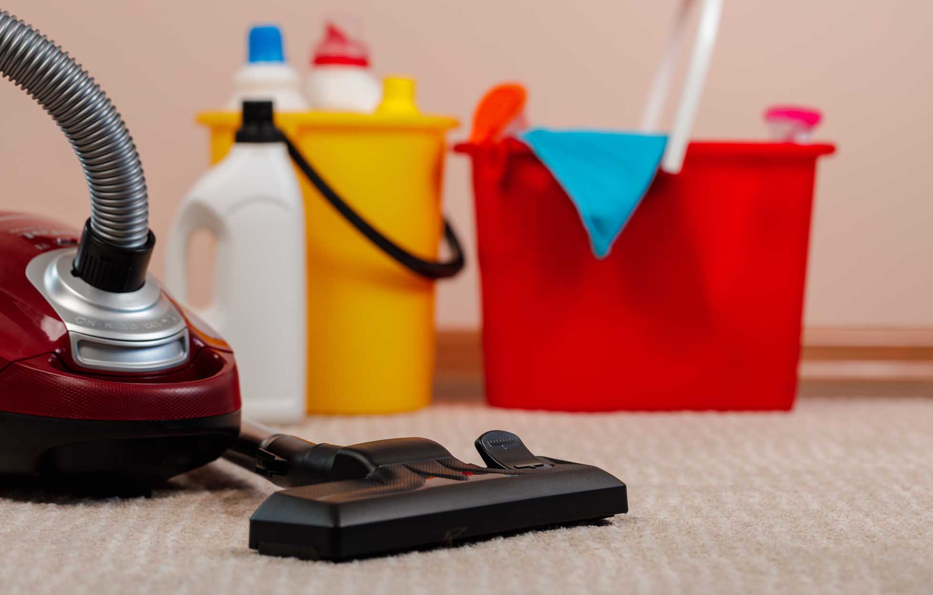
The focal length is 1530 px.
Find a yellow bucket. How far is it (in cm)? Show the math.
Position in the image: (356, 269)
Edges: (376, 412), (387, 79)
Apparent span = √((387 - 376)² + (412 - 79)²) = 333 px
True span ≈ 33.1 cm
Distance = focal length × true span / apparent span = 1530 × 33.1 / 333 = 152.1 cm
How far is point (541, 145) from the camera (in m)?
1.49
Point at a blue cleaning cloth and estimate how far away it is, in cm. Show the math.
Position in the image: (600, 175)
Edges: (532, 128), (637, 204)
Apparent span = √((637 - 532)² + (204 - 128)²) = 130 px
True span ≈ 12.4 cm
Distance = focal length × true span / apparent span = 1530 × 12.4 / 130 = 145.9 cm
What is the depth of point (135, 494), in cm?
112.4
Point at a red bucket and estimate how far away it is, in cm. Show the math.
Position in the image: (649, 287)
Edges: (484, 301), (803, 265)
Apparent span = √((803 - 484)² + (301 - 265)²) = 321 px
True span ≈ 32.2 cm
Distance = focal length × true span / apparent span = 1530 × 32.2 / 321 = 153.5 cm
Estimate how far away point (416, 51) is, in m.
1.82
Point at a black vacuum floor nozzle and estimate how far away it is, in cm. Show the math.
Position in the image: (411, 493)
Edges: (232, 460), (624, 490)
Apparent span = √((624 - 232)² + (490 - 460)²) = 393 px
True span ≈ 25.9 cm
Distance = focal length × true span / apparent span = 1530 × 25.9 / 393 = 100.8 cm
